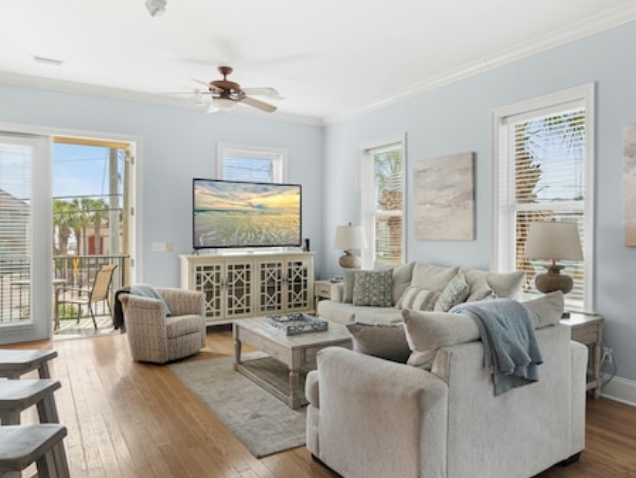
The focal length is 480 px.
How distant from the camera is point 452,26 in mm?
3628

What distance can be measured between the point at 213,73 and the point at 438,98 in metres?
2.34

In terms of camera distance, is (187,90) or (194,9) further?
(187,90)

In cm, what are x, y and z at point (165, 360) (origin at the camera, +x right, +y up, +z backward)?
(-138, -111, -461)

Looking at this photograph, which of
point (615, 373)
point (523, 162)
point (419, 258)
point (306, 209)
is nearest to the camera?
point (615, 373)

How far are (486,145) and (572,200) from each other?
99 cm

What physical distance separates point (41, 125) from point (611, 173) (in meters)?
5.52

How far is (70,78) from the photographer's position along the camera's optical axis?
17.5ft

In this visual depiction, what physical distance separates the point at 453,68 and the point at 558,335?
122 inches

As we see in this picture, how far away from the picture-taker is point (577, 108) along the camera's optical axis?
145 inches

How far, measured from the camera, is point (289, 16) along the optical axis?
3.58 m

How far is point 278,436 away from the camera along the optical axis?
3019 mm

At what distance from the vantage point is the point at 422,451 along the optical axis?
189 centimetres

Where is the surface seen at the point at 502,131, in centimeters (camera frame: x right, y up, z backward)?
(170, 99, -428)

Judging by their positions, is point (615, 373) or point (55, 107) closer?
point (615, 373)

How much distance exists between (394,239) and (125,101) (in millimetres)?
3523

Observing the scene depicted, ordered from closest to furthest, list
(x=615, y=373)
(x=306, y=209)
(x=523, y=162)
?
(x=615, y=373) → (x=523, y=162) → (x=306, y=209)

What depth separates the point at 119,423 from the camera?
332cm

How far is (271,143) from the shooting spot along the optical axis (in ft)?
21.8

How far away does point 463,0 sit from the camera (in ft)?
10.5

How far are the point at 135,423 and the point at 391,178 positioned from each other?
383cm

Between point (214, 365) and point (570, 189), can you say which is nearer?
point (570, 189)

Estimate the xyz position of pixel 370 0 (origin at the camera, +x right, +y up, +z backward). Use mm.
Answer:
(365, 1643, -3275)
